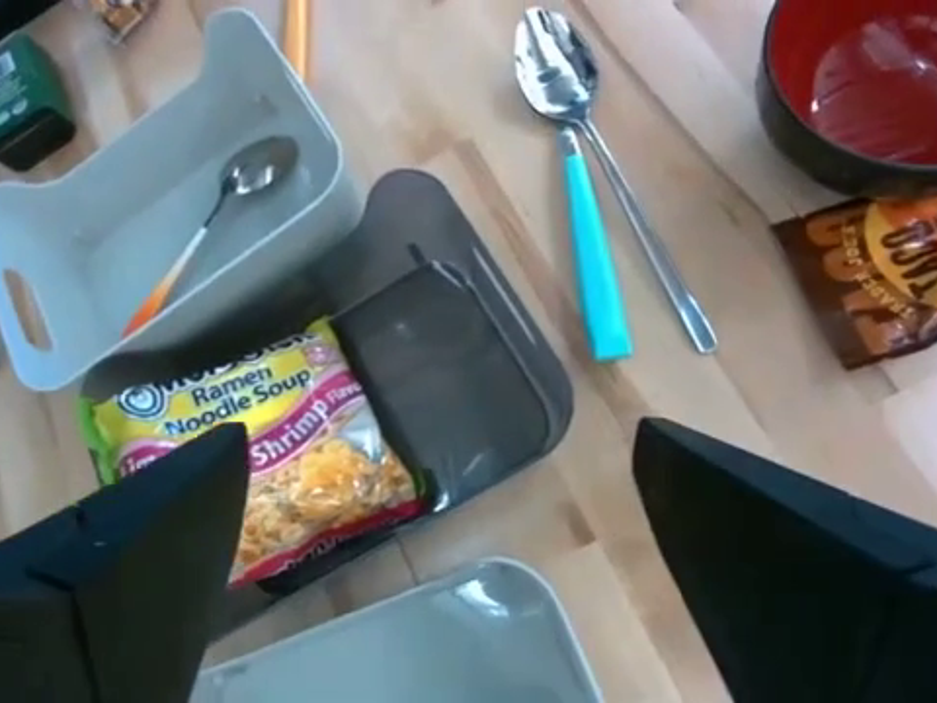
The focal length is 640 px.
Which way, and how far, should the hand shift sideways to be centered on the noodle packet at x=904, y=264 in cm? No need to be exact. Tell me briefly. It's 21 cm to the right.
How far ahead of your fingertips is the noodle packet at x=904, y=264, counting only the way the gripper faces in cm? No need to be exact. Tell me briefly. About 18 cm along the axis.
